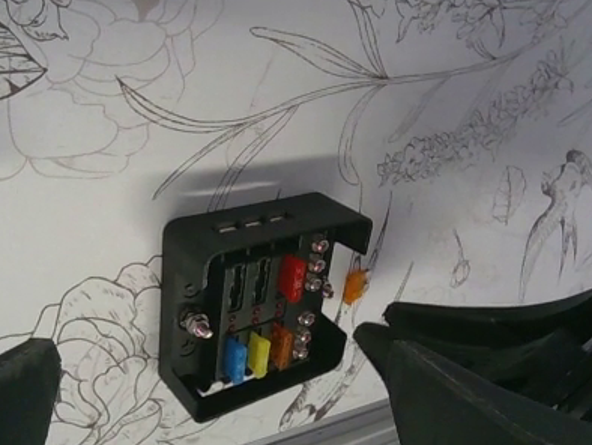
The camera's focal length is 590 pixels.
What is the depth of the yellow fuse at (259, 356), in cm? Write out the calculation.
True size: about 1.9 cm
Endpoints: (259, 334), (259, 376)
Size in pixels = 376 - 334 = 42 px
Distance from the camera = focal length * true size / size in pixels = 590 * 1.9 / 42 = 26.7 cm
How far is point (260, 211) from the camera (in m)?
0.25
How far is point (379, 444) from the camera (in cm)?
45.0
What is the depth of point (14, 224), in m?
0.20
